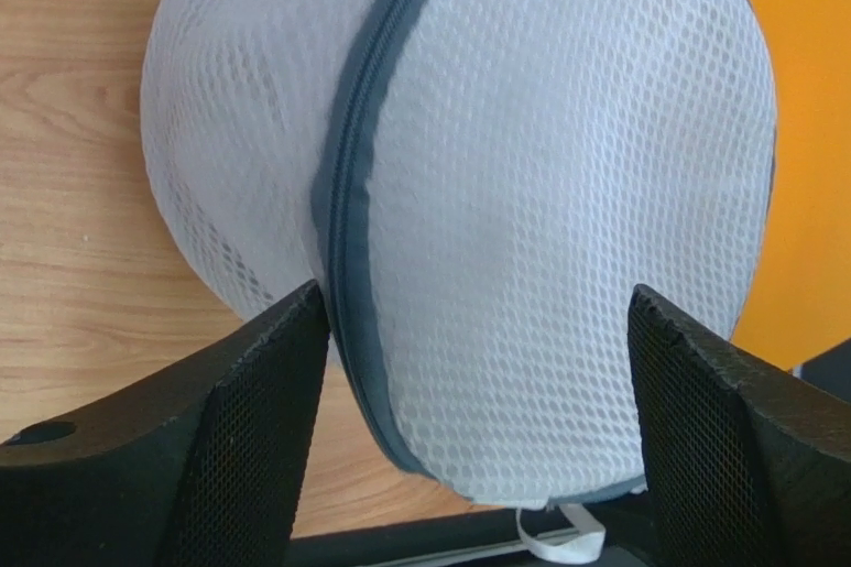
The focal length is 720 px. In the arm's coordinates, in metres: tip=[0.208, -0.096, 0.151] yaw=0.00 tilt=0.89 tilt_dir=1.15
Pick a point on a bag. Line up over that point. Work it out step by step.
Bag: at (458, 85)
Spot straight below the gripper: (455, 285)
Error right in the picture ≈ 0.000 m
Error up in the picture ≈ 0.044 m
Picture right, in the arm's axes = (cos(yaw), sin(yaw)) = (cos(0.00), sin(0.00)) = (1.000, 0.000)
Picture up, in the arm's axes = (-sin(yaw), cos(yaw)) = (0.000, 1.000)
Move = error right × picture right + error up × picture up = 0.000 × (1.000, 0.000) + 0.044 × (0.000, 1.000) = (0.000, 0.044) m
Target = tip + move = (0.208, -0.096) + (0.000, 0.044) = (0.208, -0.052) m
Length of the move = √(0.000² + 0.044²) = 0.044 m
Lined up already (within 0.02 m)? 0.044 ≥ 0.02, so no
